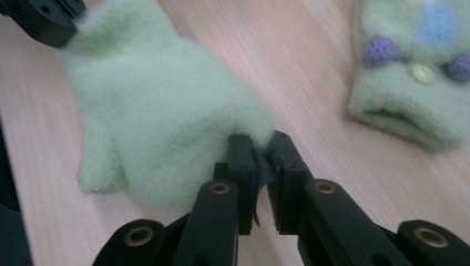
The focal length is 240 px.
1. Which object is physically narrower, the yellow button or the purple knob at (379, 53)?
the yellow button
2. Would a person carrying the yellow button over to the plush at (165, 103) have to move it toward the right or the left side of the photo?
left
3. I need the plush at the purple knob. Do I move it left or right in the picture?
right
